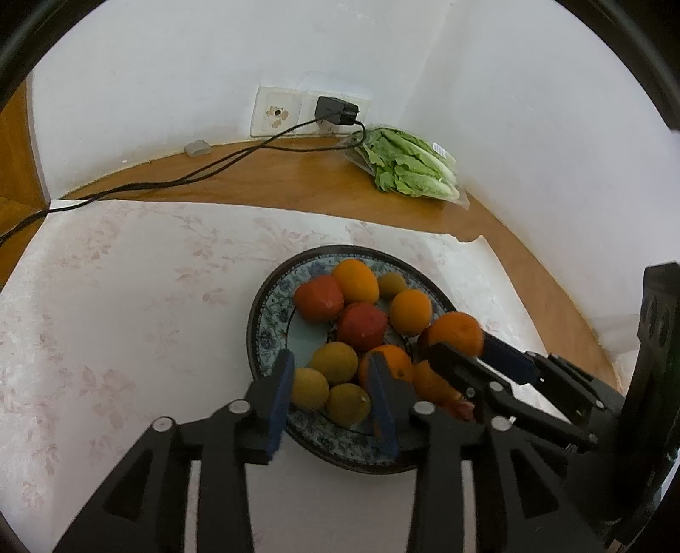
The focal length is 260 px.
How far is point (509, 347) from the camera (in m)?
0.133
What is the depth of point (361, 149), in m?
0.357
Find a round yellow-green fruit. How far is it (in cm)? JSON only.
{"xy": [348, 406], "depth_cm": 13.2}
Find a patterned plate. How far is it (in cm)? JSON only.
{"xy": [277, 327], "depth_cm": 16.5}
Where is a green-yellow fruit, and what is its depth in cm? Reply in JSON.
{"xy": [334, 360], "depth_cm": 14.5}
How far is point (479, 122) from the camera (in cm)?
42.5
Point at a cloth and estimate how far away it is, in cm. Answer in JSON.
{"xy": [126, 302], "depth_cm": 14.7}
